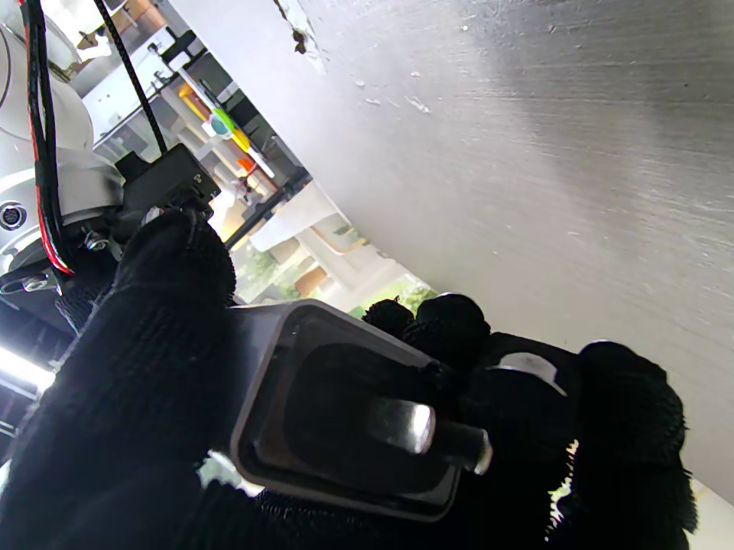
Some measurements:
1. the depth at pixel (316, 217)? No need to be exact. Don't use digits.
One hundred nine centimetres.
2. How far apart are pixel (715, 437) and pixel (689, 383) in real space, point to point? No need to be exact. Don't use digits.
Six centimetres.
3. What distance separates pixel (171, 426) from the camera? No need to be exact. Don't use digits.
Six centimetres.
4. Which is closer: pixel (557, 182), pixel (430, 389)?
Pixel (430, 389).
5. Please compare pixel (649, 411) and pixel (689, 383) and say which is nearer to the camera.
Pixel (649, 411).
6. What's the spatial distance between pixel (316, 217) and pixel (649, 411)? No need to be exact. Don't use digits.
One hundred three centimetres.
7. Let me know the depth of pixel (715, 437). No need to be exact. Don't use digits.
Twenty-seven centimetres.
